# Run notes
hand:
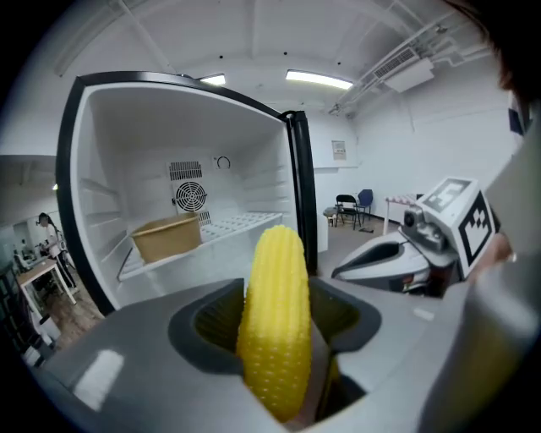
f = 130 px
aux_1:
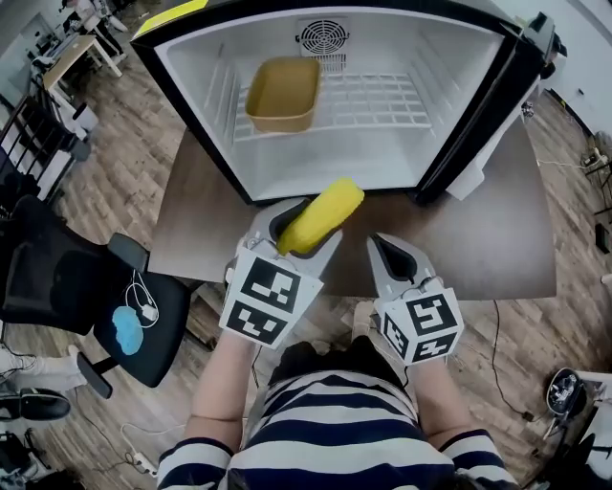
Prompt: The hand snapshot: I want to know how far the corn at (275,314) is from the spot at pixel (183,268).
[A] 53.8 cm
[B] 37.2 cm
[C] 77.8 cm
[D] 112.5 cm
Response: [B]

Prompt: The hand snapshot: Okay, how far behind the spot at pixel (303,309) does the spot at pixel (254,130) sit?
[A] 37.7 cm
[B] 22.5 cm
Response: [B]

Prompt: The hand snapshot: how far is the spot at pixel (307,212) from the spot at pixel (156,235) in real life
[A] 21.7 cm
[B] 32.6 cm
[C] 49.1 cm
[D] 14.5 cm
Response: [B]

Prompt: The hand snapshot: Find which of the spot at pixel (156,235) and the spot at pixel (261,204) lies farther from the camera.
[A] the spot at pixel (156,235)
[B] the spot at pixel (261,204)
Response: [B]

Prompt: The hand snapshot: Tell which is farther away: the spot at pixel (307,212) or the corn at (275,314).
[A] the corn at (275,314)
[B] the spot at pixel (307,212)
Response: [B]

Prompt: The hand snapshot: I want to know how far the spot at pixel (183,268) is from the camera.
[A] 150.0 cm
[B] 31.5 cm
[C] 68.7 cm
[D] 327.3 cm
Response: [B]

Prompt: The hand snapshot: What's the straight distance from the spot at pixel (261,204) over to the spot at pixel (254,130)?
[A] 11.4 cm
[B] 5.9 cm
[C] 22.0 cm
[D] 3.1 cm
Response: [C]

